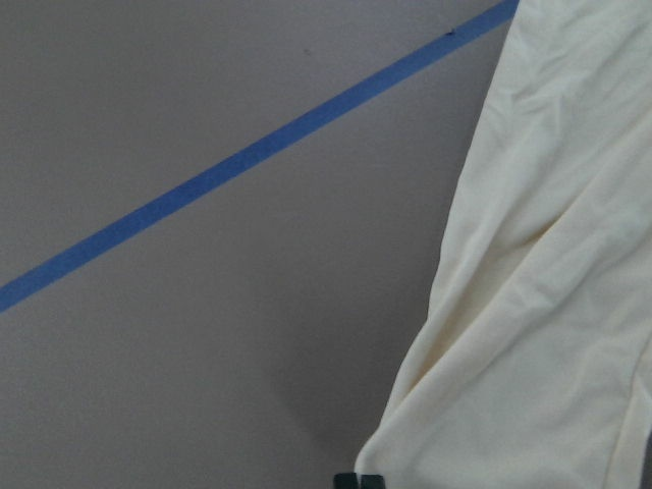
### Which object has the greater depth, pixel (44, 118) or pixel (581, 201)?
pixel (44, 118)

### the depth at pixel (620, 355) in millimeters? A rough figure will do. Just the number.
172

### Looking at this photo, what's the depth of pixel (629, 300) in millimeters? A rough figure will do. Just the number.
177

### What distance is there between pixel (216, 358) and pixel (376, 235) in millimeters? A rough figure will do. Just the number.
79

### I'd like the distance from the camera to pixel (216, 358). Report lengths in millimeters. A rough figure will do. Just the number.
182

